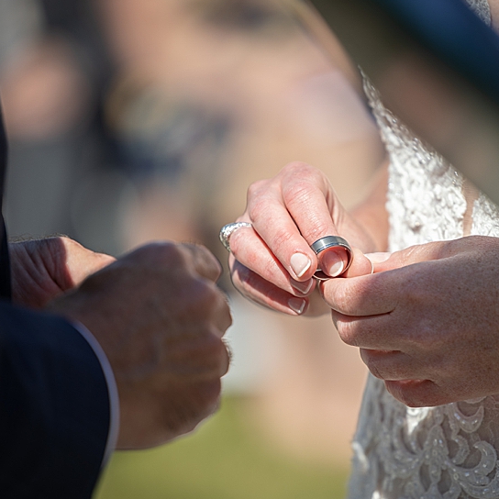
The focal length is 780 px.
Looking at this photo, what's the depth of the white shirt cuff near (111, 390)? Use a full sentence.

The white shirt cuff near (111, 390) is at a depth of 15.0 in.

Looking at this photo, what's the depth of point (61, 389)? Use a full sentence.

Point (61, 389) is at a depth of 14.4 in.

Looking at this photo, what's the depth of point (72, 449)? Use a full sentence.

Point (72, 449) is at a depth of 14.6 in.

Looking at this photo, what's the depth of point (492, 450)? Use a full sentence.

Point (492, 450) is at a depth of 18.1 in.

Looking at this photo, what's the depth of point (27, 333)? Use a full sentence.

Point (27, 333) is at a depth of 14.2 in.

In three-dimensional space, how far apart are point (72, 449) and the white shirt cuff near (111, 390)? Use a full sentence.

From point (72, 449) to the white shirt cuff near (111, 390) it is 1.3 in.

